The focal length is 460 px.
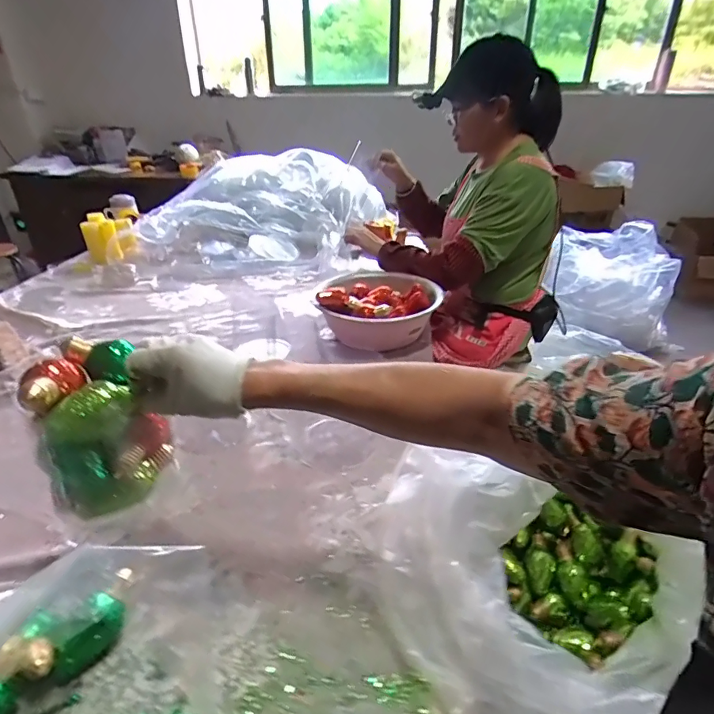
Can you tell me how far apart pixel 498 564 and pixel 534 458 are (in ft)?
0.757

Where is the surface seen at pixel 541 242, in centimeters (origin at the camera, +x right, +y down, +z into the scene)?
(47.9, -29.8, 118.7)

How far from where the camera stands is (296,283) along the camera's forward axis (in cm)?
140.1

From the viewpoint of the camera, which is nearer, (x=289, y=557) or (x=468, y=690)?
(x=468, y=690)

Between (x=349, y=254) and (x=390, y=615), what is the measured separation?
1.170 meters

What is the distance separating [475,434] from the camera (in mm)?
381

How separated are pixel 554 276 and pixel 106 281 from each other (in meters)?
1.837

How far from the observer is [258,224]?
1.590 metres

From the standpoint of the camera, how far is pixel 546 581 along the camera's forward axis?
74.7 cm

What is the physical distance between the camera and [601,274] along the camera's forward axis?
2.195m

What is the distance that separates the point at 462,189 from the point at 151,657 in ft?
3.922

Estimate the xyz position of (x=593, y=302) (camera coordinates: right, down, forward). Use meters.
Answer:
(1.140, -0.262, 2.207)

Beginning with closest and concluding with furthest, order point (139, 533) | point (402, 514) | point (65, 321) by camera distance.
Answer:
point (402, 514) → point (139, 533) → point (65, 321)

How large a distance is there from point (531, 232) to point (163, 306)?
98.3 cm

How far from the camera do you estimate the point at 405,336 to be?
3.297 feet

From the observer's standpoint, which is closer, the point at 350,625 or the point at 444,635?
the point at 444,635

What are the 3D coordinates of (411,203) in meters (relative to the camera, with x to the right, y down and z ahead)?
(0.167, -0.470, 1.400)

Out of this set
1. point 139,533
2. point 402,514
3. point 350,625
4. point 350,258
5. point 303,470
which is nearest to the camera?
point 350,625

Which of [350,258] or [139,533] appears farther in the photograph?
[350,258]

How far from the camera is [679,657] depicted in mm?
542

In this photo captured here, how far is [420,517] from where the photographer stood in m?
0.533

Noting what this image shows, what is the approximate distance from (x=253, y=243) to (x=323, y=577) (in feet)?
4.153

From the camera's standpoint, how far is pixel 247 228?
1.578 meters
